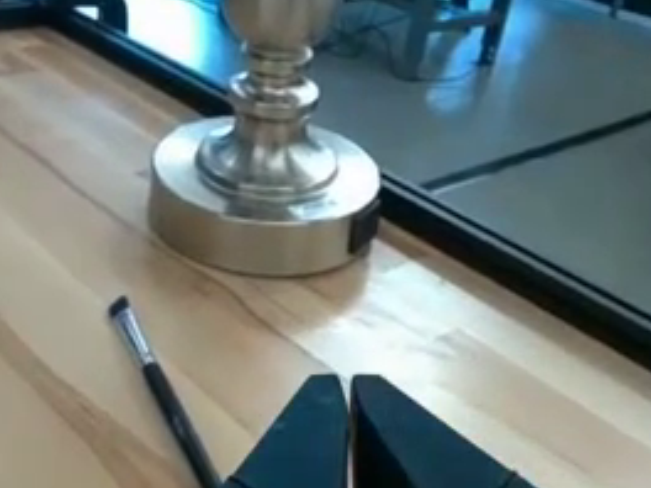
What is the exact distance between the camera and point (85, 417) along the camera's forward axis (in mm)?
305

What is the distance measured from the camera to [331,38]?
144.38 inches

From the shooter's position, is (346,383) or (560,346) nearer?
(346,383)

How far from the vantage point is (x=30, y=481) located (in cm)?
27.3

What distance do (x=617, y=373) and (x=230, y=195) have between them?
0.208 m

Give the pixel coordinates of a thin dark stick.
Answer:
(166, 398)

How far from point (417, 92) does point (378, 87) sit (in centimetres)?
15.9

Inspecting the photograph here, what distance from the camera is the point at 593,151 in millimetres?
2983

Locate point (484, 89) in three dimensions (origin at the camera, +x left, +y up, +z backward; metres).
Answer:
(-0.658, 0.639, -3.411)

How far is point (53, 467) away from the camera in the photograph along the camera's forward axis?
0.921 feet

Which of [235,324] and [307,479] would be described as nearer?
[307,479]

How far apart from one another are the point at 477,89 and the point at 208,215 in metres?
3.134

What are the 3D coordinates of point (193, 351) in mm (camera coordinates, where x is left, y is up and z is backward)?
(58, -47, -350)

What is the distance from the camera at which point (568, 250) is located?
229.6cm

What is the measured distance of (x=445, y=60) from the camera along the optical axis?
370.3cm

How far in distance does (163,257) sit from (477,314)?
0.163 meters

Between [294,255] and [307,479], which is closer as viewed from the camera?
[307,479]

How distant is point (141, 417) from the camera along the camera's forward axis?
310 millimetres
